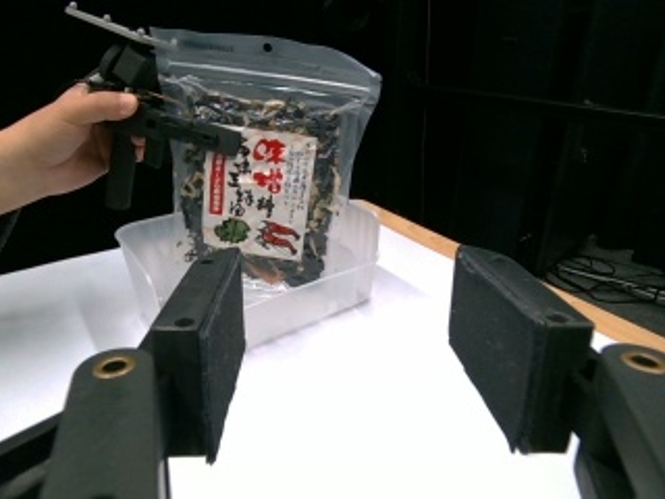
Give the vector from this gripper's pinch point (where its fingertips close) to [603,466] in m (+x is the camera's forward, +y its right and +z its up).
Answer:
(-0.048, 0.035, -0.024)

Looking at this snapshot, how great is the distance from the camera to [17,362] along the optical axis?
0.380 meters

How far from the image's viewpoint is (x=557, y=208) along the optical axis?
166.4cm

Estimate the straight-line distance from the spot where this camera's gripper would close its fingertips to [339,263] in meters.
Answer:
0.365

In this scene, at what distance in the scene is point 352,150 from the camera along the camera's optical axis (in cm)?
40.5

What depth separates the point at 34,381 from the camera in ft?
1.183

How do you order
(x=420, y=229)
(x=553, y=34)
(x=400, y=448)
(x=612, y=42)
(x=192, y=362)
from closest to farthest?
(x=192, y=362) → (x=400, y=448) → (x=420, y=229) → (x=553, y=34) → (x=612, y=42)

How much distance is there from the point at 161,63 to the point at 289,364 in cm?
28.7

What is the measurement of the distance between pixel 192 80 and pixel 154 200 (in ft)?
3.650

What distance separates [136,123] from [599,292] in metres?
1.883

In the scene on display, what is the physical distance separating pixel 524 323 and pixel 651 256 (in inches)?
90.70

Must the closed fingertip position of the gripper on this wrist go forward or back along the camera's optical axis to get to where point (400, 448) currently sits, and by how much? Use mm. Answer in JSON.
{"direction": "forward", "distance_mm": 203}

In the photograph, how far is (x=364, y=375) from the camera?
1.248 feet

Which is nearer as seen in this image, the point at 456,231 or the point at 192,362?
the point at 192,362

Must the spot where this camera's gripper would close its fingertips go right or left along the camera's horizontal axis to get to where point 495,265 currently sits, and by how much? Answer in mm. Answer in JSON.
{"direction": "right", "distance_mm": 29}

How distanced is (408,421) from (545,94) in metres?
1.448

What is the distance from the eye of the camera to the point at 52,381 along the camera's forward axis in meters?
0.361

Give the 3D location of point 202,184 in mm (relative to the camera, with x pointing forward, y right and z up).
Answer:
(415, -121, 61)

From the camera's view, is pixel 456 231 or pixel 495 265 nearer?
pixel 495 265

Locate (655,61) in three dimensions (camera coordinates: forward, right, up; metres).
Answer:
(1.793, 1.241, 0.725)

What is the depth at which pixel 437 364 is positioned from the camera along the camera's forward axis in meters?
0.394

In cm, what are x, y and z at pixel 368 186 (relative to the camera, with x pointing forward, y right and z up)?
(174.5, 13.7, 24.3)

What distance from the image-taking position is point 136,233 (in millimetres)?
429

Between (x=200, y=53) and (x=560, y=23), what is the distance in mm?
1376

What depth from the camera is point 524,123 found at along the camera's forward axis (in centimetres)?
155.2

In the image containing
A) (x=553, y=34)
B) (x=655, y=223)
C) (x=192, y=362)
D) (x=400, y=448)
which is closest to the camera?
(x=192, y=362)

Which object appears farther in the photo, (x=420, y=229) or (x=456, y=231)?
(x=456, y=231)
